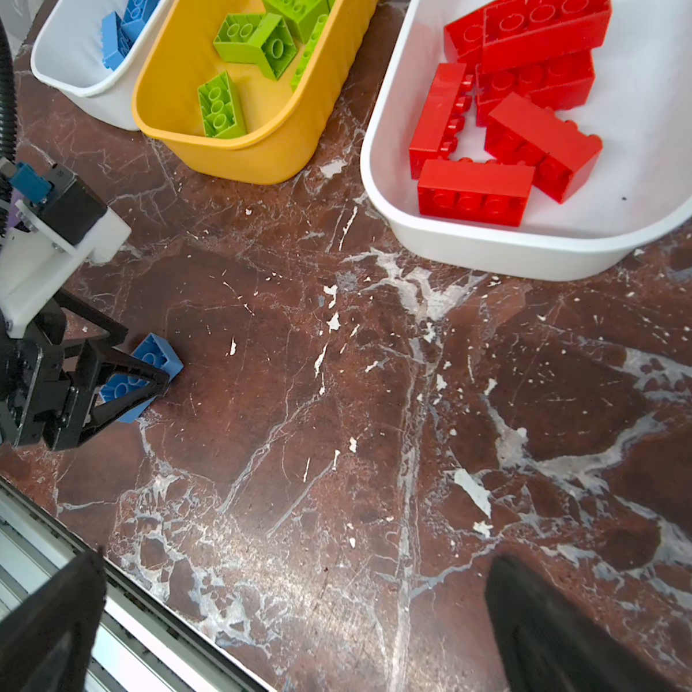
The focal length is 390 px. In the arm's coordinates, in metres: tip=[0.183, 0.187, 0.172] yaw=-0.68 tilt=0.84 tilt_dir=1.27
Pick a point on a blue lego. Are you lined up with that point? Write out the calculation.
Blue lego: at (156, 354)
Spot straight below the gripper: (388, 514)
Error right in the image ≈ -0.168 m
Error up in the image ≈ 0.107 m
Image right, in the arm's axes = (cos(yaw), sin(yaw)) = (cos(-0.68), sin(-0.68)) = (0.778, -0.629)
Image up, in the arm's axes = (-sin(yaw), cos(yaw)) = (0.629, 0.778)
Move = error right × image right + error up × image up = -0.168 × (0.778, -0.629) + 0.107 × (0.629, 0.778) = (-0.063, 0.189) m
Target = tip + move = (0.183, 0.187) + (-0.063, 0.189) = (0.120, 0.376) m
Length of the move = √((-0.063)² + 0.189²) = 0.199 m
Lined up (within 0.02 m)? 0.199 ≥ 0.02, so no
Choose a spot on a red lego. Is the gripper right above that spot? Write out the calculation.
Red lego: at (467, 191)
Spot straight below the gripper: (388, 514)
Error right in the image ≈ 0.066 m
Error up in the image ≈ 0.176 m
Image right, in the arm's axes = (cos(yaw), sin(yaw)) = (cos(-0.68), sin(-0.68)) = (0.778, -0.629)
Image up, in the arm's axes = (-sin(yaw), cos(yaw)) = (0.629, 0.778)
Move = error right × image right + error up × image up = 0.066 × (0.778, -0.629) + 0.176 × (0.629, 0.778) = (0.162, 0.095) m
Target = tip + move = (0.183, 0.187) + (0.162, 0.095) = (0.345, 0.282) m
Length of the move = √(0.162² + 0.095²) = 0.188 m
Lined up (within 0.02 m)? 0.188 ≥ 0.02, so no
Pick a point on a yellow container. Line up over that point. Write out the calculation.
Yellow container: at (264, 157)
Spot straight below the gripper: (388, 514)
Error right in the image ≈ -0.066 m
Error up in the image ≈ 0.232 m
Image right, in the arm's axes = (cos(yaw), sin(yaw)) = (cos(-0.68), sin(-0.68)) = (0.778, -0.629)
Image up, in the arm's axes = (-sin(yaw), cos(yaw)) = (0.629, 0.778)
Move = error right × image right + error up × image up = -0.066 × (0.778, -0.629) + 0.232 × (0.629, 0.778) = (0.095, 0.222) m
Target = tip + move = (0.183, 0.187) + (0.095, 0.222) = (0.278, 0.409) m
Length of the move = √(0.095² + 0.222²) = 0.241 m
Lined up to begin with (within 0.02 m)? 0.241 ≥ 0.02, so no
